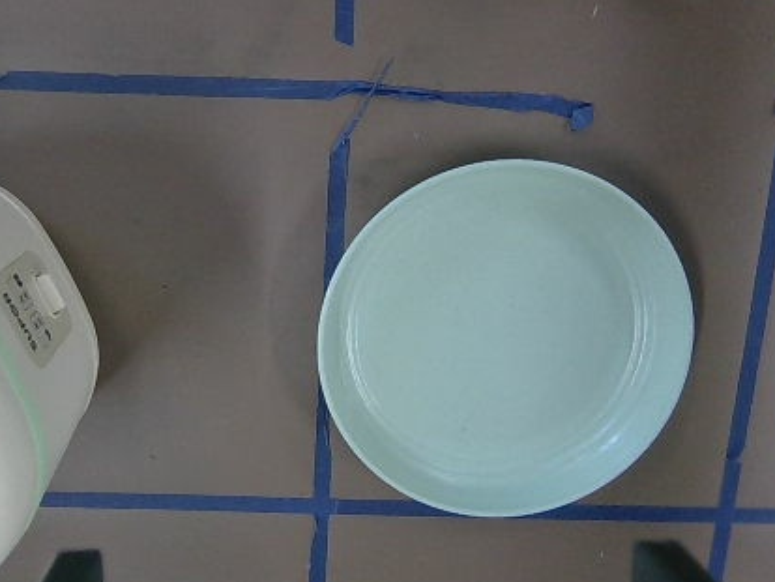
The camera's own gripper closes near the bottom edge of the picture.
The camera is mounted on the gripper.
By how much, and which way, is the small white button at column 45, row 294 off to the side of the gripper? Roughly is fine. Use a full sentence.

With respect to the gripper tips, the lateral displacement of the small white button at column 45, row 294 is 5 in left.

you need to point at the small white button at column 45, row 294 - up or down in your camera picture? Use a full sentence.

To face the small white button at column 45, row 294 head-on, the arm should shift in its camera frame up.

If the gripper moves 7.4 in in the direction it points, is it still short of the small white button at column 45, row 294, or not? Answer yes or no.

yes

